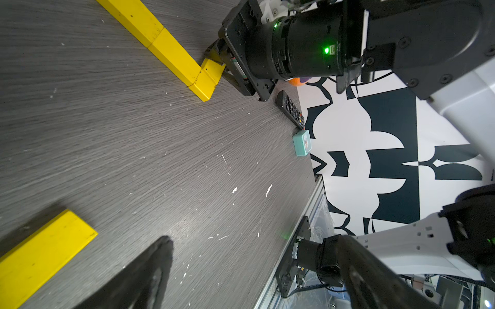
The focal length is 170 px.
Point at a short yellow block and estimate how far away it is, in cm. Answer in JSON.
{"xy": [165, 47], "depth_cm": 21.0}
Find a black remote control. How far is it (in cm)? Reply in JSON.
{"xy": [286, 105], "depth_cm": 45.0}
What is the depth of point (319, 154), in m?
0.665
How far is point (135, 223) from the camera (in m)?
0.186
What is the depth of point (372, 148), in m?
0.559
